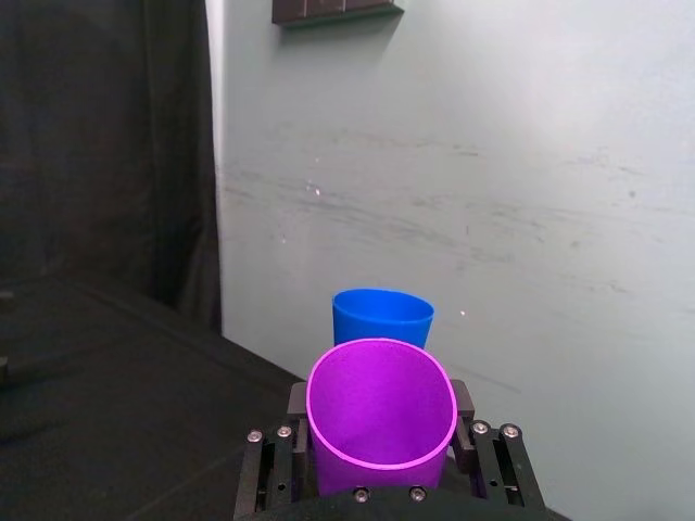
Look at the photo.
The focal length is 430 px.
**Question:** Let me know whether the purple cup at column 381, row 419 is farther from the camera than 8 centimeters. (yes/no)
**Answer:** yes

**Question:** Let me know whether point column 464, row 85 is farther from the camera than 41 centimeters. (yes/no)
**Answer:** yes

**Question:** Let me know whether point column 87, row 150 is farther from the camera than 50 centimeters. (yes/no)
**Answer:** yes

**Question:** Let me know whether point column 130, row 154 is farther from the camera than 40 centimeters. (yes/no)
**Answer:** yes

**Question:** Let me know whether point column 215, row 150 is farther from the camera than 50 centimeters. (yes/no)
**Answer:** yes

